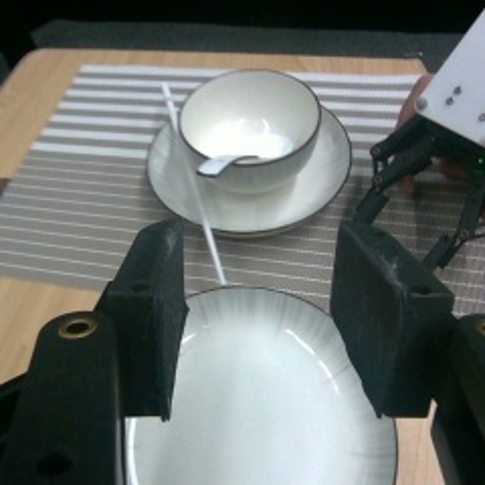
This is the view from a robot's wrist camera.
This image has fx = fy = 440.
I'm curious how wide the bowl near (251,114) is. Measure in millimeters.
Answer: Looks like 112 mm.
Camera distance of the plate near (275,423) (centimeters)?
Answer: I'd estimate 28.0 cm.
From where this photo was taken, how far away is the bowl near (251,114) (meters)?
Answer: The depth is 0.396 m.
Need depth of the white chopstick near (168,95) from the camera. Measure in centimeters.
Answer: 43.3 cm.
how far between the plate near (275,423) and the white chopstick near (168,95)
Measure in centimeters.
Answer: Approximately 31.4 cm.
